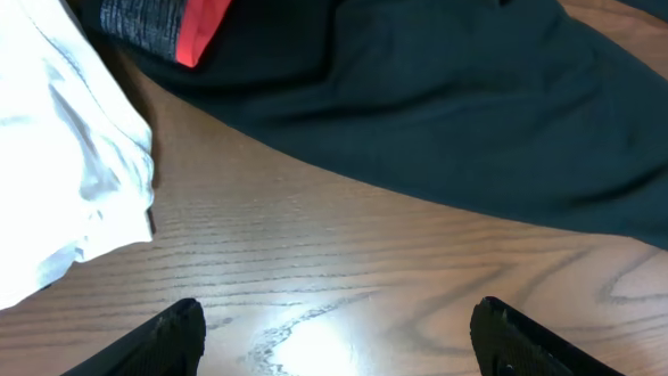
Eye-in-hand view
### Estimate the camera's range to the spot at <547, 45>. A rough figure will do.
28 centimetres

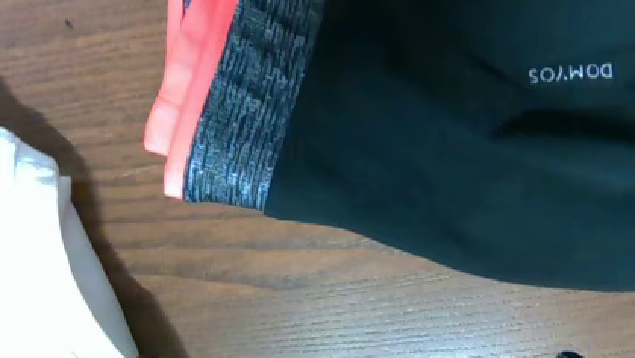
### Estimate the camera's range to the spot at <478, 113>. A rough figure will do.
23 centimetres

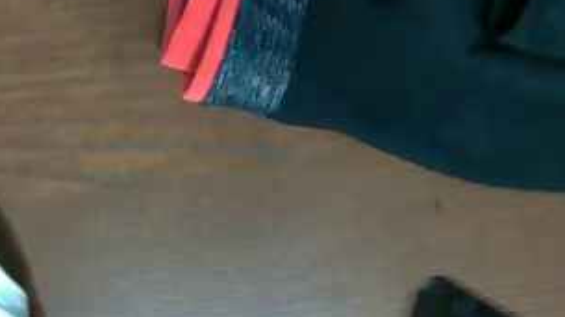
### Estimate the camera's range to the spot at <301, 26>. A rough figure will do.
31 centimetres

